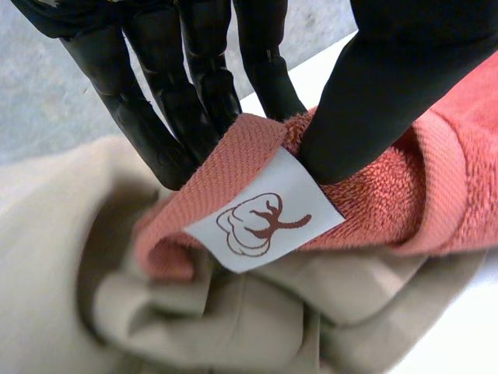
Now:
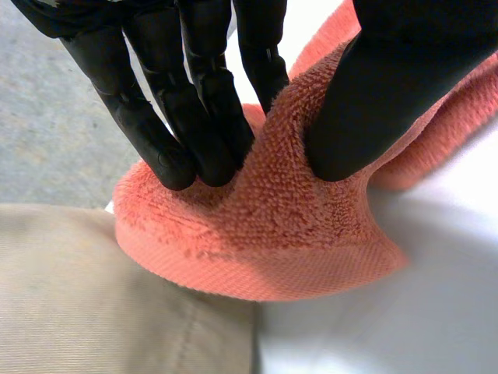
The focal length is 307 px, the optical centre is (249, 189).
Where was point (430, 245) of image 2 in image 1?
out of view
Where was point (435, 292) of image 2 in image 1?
out of view
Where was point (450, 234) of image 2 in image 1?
out of view
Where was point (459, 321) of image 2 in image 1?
out of view
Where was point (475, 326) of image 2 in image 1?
out of view
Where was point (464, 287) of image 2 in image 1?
out of view
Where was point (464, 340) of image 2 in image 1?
out of view
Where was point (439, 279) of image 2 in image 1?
out of view
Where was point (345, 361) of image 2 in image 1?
out of view
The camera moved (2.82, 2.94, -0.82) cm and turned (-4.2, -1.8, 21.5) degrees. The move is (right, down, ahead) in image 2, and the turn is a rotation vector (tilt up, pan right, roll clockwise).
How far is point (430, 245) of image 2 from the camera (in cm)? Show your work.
Same point in image 1: out of view, so can't triangulate
Estimated depth ≈ 14.3 cm
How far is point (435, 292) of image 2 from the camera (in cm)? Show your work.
Same point in image 1: out of view, so can't triangulate
Estimated depth ≈ 13.4 cm
